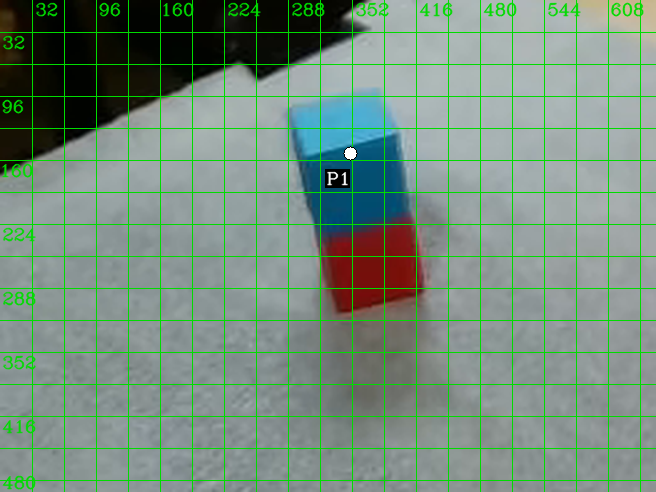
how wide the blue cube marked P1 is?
3.9 cm
